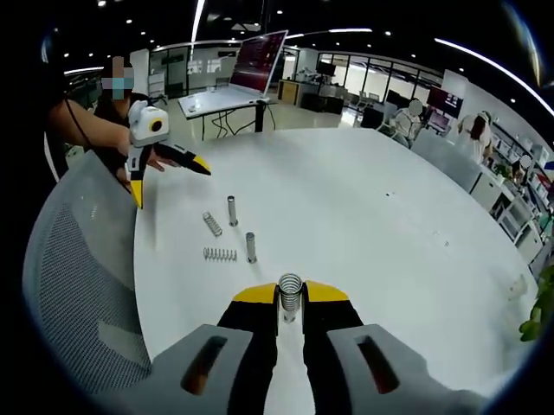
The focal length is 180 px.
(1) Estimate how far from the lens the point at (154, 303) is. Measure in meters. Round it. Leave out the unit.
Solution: 0.18
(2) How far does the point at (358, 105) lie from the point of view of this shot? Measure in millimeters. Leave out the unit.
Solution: 4630
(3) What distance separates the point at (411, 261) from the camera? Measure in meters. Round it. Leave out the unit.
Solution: 0.28
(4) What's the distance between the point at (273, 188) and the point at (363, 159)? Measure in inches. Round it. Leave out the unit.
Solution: 15
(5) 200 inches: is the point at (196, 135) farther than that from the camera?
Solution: no
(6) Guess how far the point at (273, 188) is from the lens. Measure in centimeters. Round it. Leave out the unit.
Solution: 41
